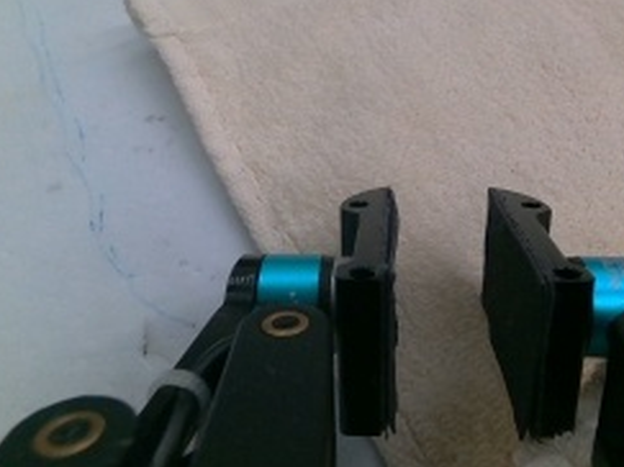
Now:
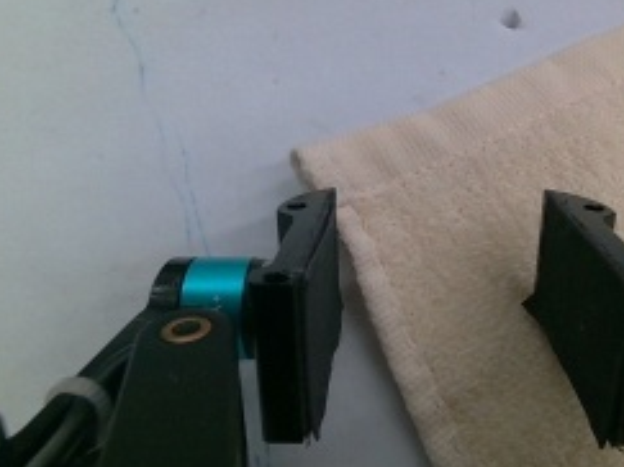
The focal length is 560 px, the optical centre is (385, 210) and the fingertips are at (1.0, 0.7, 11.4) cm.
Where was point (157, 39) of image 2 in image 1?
out of view
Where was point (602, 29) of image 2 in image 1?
out of view
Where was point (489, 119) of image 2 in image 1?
out of view
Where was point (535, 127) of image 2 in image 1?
out of view
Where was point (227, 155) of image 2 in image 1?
[81, 25]
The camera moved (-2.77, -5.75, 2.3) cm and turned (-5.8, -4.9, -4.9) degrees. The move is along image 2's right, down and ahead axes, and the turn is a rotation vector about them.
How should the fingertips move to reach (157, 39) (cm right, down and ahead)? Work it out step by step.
In image 1: out of view, so can't triangulate
Depth by eye ~ 13.5 cm
Right of the camera = (x - centre x) * depth / focal length = (157 - 385) * 13.5 / 560 = -5.5 cm
Down from the camera = (y - centre y) * depth / focal length = (39 - 210) * 13.5 / 560 = -4.1 cm
From the fingertips = (right, down, depth) - fingertips = (-5.5, -4.1, 13.5) - (1.0, 0.7, 11.4) = (-6.5, -4.8, 2.1) cm
Is that point where the fingertips would close? no
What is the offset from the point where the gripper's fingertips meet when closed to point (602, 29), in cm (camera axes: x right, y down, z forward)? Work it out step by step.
In image 1: out of view, so can't triangulate
Depth by eye ~ 14.8 cm
Right of the camera = (x - centre x) * depth / focal length = (602 - 385) * 14.8 / 560 = 5.7 cm
Down from the camera = (y - centre y) * depth / focal length = (29 - 210) * 14.8 / 560 = -4.8 cm
From the fingertips = (right, down, depth) - fingertips = (5.7, -4.8, 14.8) - (1.0, 0.7, 11.4) = (4.7, -5.5, 3.4) cm
Is that point where the fingertips would close? no
